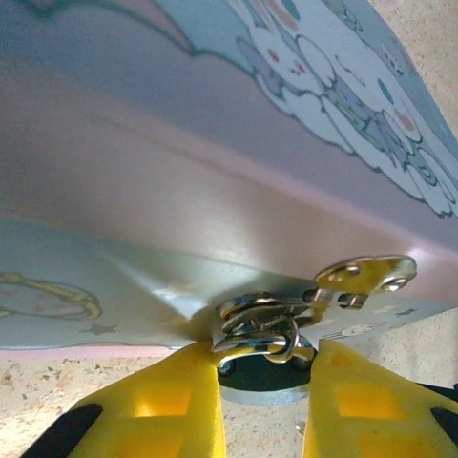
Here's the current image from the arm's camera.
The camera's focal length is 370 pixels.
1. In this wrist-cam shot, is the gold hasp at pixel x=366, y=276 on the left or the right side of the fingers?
My answer: right.
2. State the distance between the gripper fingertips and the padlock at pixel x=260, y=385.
0.007 metres, roughly.
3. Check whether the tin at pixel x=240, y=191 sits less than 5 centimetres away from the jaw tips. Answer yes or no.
no
